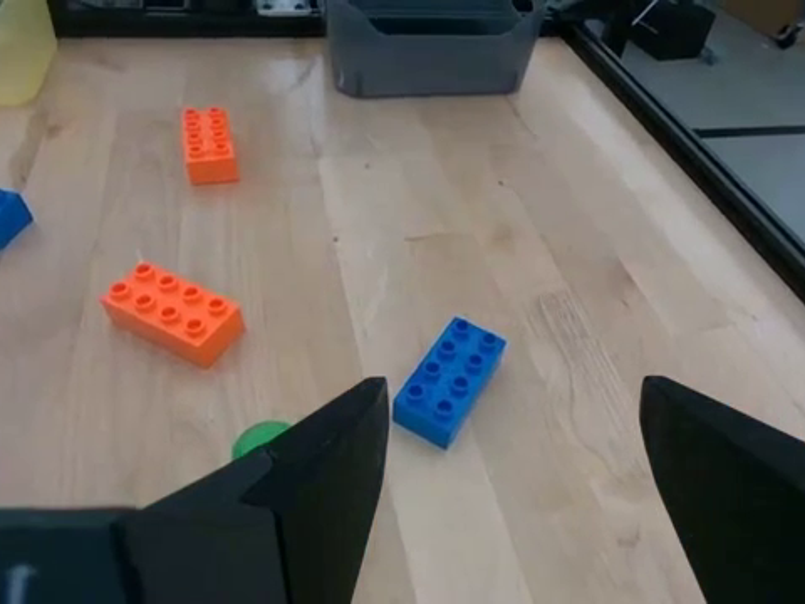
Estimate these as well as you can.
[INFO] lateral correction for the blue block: 1.5 cm to the left.
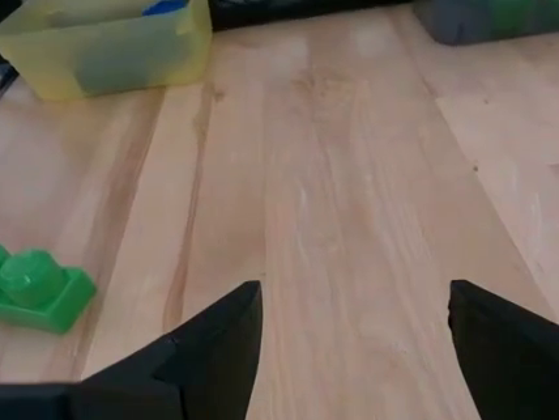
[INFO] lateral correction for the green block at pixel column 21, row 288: 15.3 cm to the left.
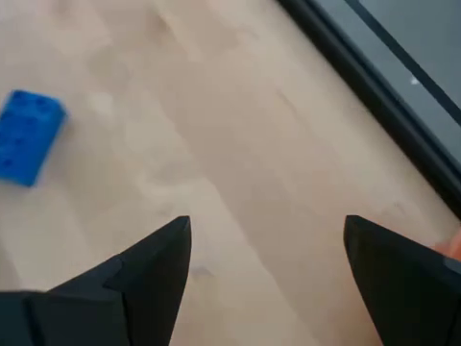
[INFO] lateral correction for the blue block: 15.3 cm to the left.
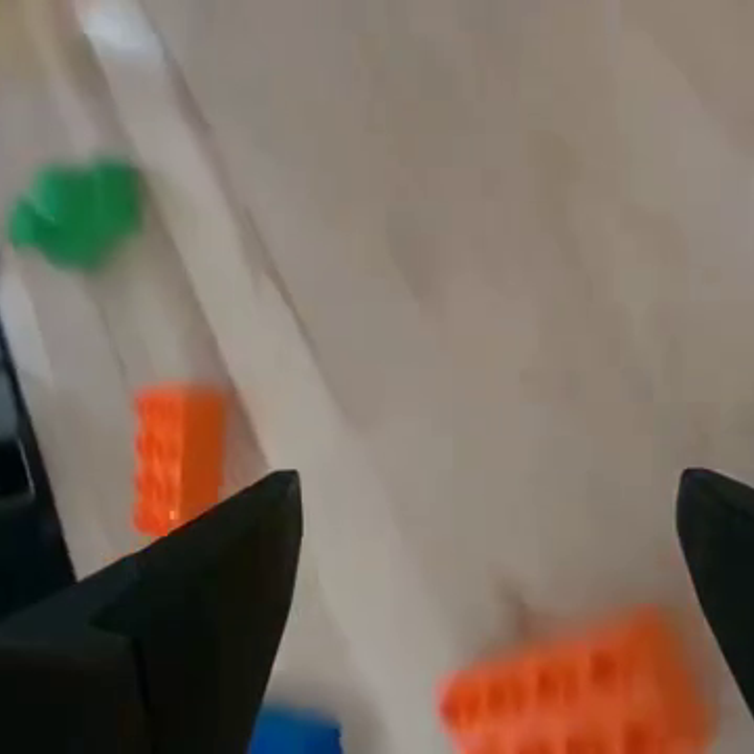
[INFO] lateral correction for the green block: 16.3 cm to the left.
